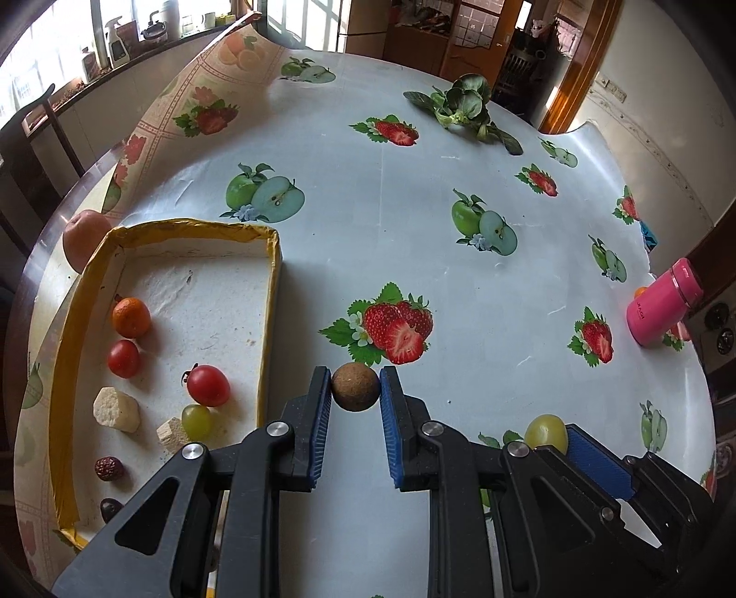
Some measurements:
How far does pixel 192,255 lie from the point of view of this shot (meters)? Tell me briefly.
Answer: The range from the camera to pixel 192,255 is 0.241 meters.
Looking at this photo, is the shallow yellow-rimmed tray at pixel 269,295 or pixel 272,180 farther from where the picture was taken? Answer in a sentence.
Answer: Between the shallow yellow-rimmed tray at pixel 269,295 and pixel 272,180, the one lying at greater depth is pixel 272,180.
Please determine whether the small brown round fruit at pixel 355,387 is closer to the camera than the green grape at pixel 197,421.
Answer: Yes.
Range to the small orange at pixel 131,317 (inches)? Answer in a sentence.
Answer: The depth of the small orange at pixel 131,317 is 7.1 inches.
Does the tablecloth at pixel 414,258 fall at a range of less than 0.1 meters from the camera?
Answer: No.
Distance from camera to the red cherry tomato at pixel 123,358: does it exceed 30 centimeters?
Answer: No.
